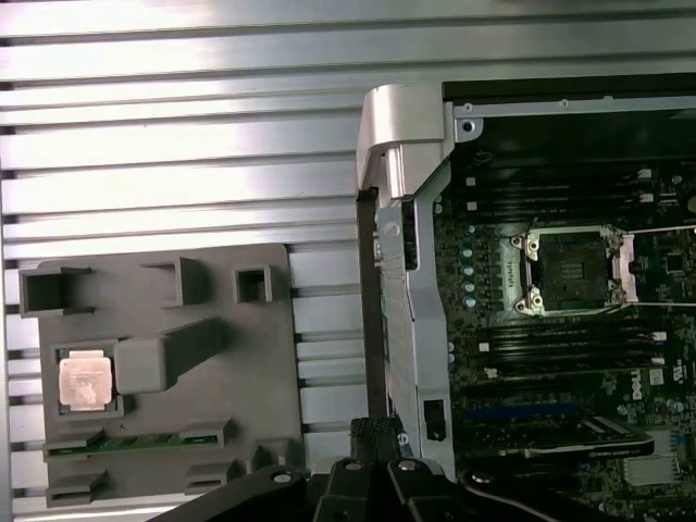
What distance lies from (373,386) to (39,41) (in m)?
0.426

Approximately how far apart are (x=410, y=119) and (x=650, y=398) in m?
0.331

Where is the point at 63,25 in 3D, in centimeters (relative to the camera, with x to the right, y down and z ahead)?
(-25.4, -21.7, 38.3)

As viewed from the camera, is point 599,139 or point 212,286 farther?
point 212,286

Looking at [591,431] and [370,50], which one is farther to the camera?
[370,50]

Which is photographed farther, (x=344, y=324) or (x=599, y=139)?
(x=344, y=324)

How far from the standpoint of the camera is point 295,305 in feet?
1.245

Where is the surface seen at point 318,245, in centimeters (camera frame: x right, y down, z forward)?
(-2.5, -1.9, 38.2)

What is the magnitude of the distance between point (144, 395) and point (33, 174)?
0.220 m

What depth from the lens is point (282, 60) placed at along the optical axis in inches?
15.15

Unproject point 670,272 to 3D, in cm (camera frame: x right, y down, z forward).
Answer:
(28.0, 0.5, 36.8)

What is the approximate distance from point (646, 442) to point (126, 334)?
0.408 metres

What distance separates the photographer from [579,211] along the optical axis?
36.5 centimetres

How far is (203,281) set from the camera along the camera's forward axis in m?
0.374

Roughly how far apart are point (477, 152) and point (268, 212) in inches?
7.17

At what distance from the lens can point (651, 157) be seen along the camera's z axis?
36.1 centimetres

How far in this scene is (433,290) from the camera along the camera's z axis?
22.4cm

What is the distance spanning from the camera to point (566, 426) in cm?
31.9

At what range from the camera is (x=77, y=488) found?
13.44 inches

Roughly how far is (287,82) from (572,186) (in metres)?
0.265

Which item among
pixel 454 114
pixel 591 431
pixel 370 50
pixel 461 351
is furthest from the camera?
pixel 370 50

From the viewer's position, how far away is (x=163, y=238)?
38.0 cm

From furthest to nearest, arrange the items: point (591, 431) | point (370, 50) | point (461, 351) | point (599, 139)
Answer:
point (370, 50) > point (461, 351) > point (591, 431) > point (599, 139)
